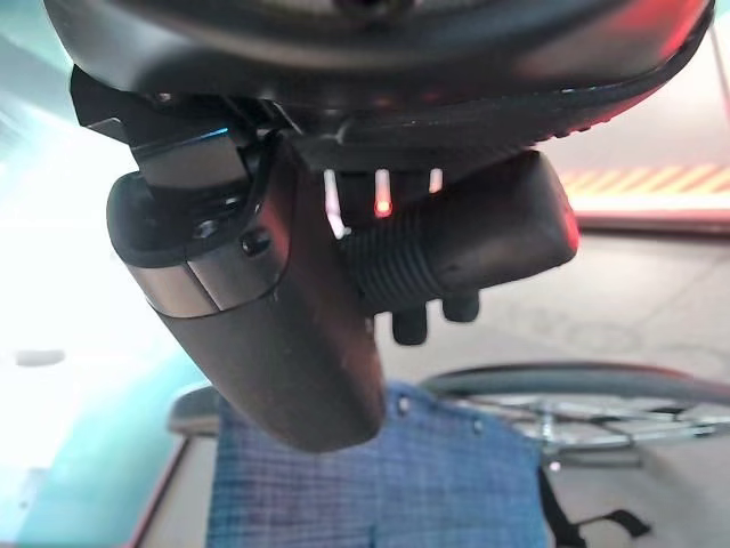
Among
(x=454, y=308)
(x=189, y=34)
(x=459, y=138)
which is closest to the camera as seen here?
(x=189, y=34)

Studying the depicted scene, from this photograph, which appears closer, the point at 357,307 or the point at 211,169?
the point at 211,169

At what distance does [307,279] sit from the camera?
2.50 inches

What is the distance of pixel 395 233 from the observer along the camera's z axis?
0.085 m

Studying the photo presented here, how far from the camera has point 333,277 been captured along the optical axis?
7.2 cm

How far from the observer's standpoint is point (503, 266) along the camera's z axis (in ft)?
0.257

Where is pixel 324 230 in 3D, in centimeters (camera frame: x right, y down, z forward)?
(-0.8, -1.1, 7.2)

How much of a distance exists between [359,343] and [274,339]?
0.023 metres

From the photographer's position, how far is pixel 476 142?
2.42 inches

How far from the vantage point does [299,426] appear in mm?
84

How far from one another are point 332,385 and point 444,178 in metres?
0.060

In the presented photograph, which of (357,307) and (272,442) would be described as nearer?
(357,307)

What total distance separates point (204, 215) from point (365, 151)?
3.4 cm

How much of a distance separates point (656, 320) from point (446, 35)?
861 millimetres

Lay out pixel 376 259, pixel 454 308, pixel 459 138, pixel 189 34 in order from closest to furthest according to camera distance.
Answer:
pixel 189 34
pixel 459 138
pixel 376 259
pixel 454 308

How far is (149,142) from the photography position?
0.170 feet

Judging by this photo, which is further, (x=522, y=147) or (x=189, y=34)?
(x=522, y=147)

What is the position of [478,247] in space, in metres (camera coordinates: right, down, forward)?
(0.026, -0.008, 0.078)

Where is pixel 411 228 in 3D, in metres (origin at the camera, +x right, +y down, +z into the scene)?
(0.011, -0.014, 0.084)

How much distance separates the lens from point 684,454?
1.893ft

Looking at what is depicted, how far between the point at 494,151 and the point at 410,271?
0.032 m

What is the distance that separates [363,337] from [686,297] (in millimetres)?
847

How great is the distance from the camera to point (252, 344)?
0.066 meters
